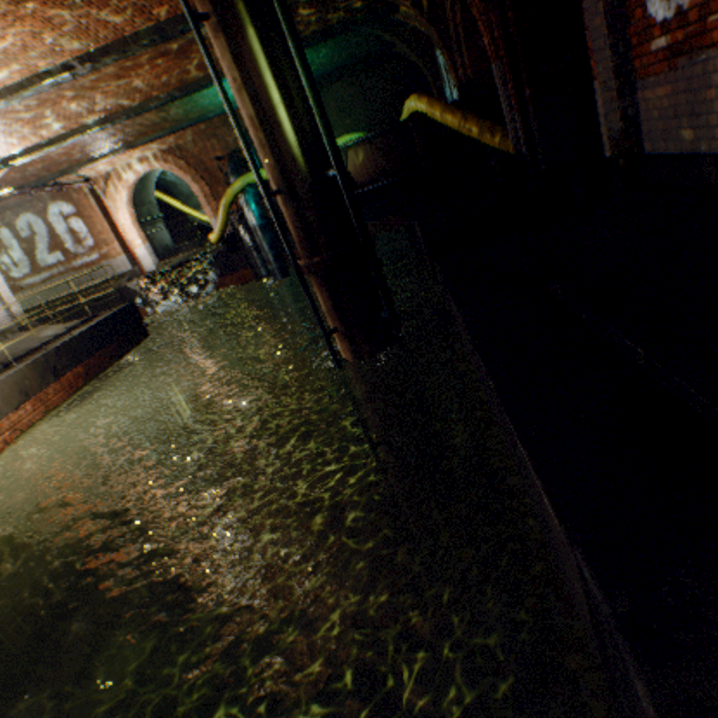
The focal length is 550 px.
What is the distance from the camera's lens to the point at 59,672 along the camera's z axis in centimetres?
1034

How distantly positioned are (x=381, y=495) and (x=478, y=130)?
27.4 ft

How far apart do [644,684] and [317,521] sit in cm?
1208

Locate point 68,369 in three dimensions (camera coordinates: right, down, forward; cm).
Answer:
(-742, 43, 1533)

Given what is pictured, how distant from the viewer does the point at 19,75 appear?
34.0 feet

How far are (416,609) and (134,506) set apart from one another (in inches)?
378

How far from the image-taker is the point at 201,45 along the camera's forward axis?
25.7 ft

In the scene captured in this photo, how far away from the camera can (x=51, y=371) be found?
48.2ft

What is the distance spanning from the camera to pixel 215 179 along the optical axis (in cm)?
2533

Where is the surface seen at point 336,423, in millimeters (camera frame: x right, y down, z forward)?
(-638, 2147, 17639)

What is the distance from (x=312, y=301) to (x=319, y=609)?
5753mm

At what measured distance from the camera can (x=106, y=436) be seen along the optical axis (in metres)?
15.8

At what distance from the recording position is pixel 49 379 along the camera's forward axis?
14.5m

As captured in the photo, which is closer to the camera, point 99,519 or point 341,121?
point 99,519

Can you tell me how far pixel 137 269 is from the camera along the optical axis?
26.3 metres

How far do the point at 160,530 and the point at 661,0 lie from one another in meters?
14.3

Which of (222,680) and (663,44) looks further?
(222,680)

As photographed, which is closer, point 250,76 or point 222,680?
point 250,76

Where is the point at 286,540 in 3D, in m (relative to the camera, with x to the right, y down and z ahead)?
(-1.65, 4.29, 12.66)

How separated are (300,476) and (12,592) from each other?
687 cm

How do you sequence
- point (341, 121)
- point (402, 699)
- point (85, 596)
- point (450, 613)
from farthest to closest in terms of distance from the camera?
point (341, 121) > point (85, 596) > point (450, 613) > point (402, 699)

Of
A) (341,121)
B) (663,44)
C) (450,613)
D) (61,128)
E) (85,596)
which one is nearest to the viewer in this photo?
(663,44)

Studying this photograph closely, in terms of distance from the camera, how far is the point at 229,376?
82.8ft
